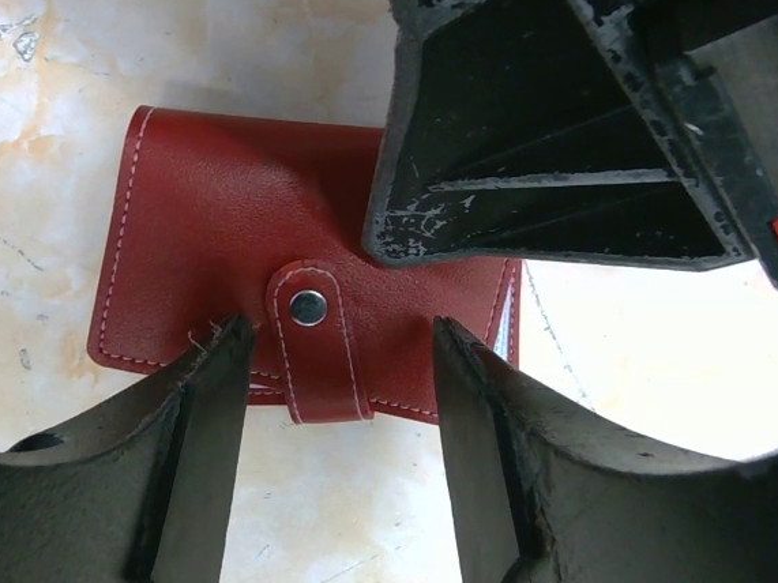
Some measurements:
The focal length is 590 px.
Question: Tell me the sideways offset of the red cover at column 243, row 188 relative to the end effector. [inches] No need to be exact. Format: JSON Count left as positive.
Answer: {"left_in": 1}

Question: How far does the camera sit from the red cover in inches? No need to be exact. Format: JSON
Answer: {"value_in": 6}

